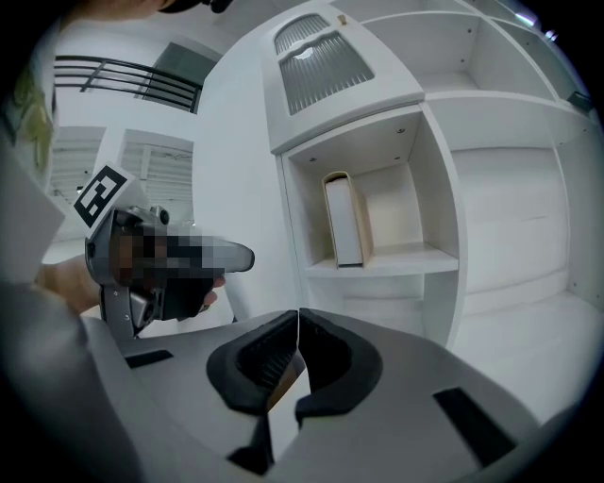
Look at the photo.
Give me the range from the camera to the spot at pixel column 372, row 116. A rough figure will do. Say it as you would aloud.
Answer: Seventeen centimetres.
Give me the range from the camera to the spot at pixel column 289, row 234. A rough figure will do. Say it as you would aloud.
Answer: Twenty-eight centimetres.
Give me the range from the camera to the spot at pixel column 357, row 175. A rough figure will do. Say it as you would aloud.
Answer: Forty-one centimetres.
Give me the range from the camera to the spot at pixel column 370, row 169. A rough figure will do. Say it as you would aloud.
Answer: Thirty-seven centimetres.
